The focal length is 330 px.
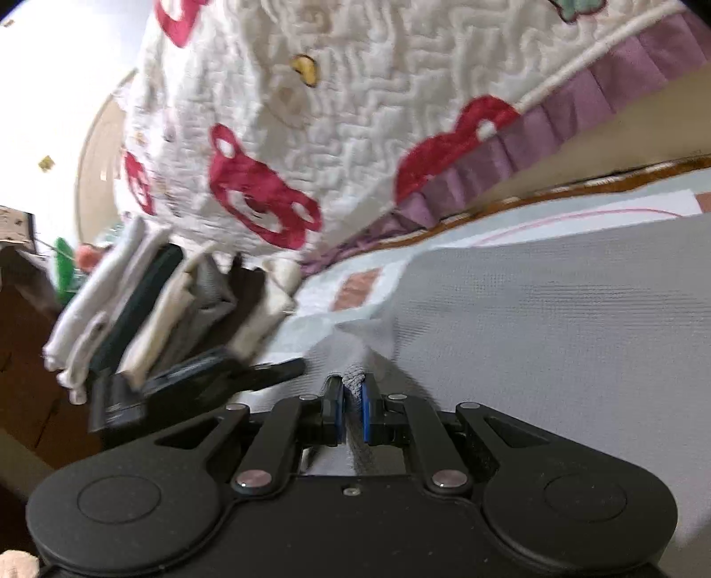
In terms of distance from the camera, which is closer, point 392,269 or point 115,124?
point 392,269

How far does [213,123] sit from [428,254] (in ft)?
1.237

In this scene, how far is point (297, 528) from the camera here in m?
0.045

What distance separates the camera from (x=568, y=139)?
22.7 centimetres

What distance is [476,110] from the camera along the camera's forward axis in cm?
25.5

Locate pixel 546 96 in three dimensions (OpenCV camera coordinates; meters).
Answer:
(0.172, -0.185, 0.206)

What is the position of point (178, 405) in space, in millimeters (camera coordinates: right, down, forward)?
(-127, 72, 212)

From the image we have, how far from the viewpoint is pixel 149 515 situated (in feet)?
0.133

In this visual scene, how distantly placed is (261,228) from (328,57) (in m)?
0.380

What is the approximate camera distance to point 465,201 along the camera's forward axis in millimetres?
348

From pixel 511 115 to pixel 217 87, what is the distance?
0.378m

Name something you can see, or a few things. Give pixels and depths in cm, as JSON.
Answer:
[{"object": "grey garment", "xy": [556, 320], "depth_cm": 20.1}]

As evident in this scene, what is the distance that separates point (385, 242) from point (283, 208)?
0.180 metres

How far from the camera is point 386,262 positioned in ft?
1.394

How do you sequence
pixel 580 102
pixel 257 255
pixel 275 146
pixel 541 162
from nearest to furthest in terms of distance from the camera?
pixel 580 102, pixel 541 162, pixel 275 146, pixel 257 255

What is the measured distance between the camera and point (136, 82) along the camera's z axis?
0.451 meters

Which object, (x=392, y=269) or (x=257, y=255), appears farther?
(x=257, y=255)

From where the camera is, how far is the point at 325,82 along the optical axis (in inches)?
11.88
